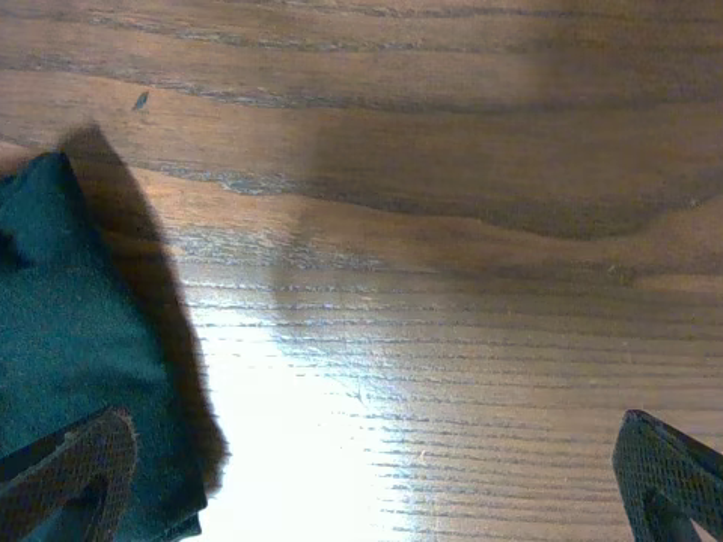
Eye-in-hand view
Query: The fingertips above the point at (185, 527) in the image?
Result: yes
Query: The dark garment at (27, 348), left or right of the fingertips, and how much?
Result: 104 mm left
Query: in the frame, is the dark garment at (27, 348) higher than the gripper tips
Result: yes
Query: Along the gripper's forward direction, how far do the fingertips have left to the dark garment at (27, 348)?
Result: 50 mm
